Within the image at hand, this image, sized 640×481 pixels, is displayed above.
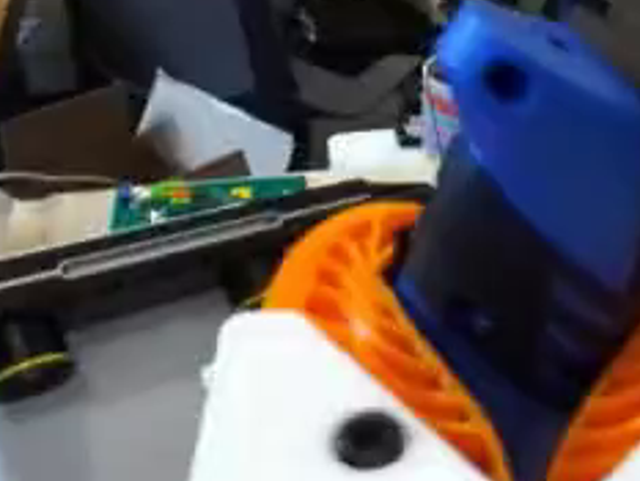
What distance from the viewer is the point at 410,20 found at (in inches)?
105.39

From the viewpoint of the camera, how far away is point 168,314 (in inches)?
11.39

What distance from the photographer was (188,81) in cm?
152.9

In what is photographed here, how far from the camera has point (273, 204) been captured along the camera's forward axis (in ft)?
1.008

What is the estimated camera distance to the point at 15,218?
2.787 ft

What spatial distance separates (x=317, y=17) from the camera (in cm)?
268.8

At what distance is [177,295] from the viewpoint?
0.289m

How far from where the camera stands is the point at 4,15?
4.806 feet

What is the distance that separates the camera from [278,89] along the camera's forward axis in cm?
140.7
